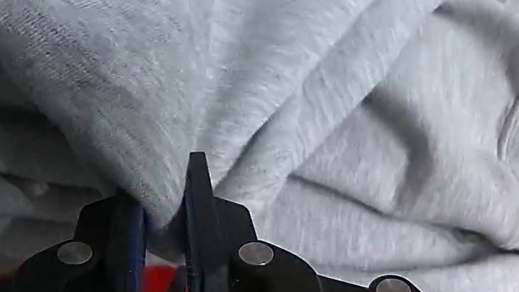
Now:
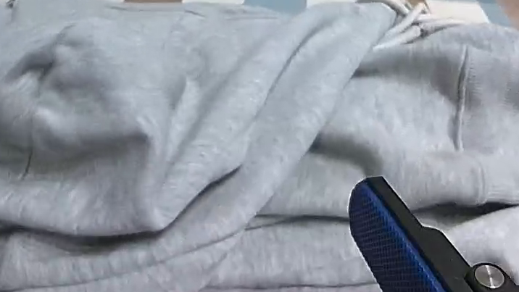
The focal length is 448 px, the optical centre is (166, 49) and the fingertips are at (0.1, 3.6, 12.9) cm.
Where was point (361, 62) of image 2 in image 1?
[444, 1]
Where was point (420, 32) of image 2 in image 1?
out of view
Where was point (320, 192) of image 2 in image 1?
[353, 164]
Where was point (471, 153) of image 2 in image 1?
[515, 172]
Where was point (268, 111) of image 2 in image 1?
[337, 37]
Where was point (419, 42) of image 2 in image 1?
[508, 3]
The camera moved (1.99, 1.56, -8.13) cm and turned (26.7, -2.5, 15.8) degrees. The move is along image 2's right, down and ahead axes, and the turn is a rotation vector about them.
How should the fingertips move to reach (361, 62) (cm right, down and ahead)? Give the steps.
Match in image 1: (444, 1)
Lens distortion: too large to triangulate
Depth ≈ 28.3 cm
Right of the camera ≈ 13.2 cm
Down from the camera ≈ 0.9 cm
Offset = (right, down, depth) − fingertips = (13.2, 0.9, 28.3) − (0.1, 3.6, 12.9) = (13.1, -2.7, 15.4) cm
Between the fingers? no
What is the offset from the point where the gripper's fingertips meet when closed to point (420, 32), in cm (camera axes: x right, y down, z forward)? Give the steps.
Match in image 1: out of view, so can't triangulate
Depth ≈ 29.8 cm
Right of the camera ≈ 19.2 cm
Down from the camera ≈ -1.2 cm
Offset = (right, down, depth) − fingertips = (19.2, -1.2, 29.8) − (0.1, 3.6, 12.9) = (19.1, -4.8, 16.9) cm
Between the fingers? no
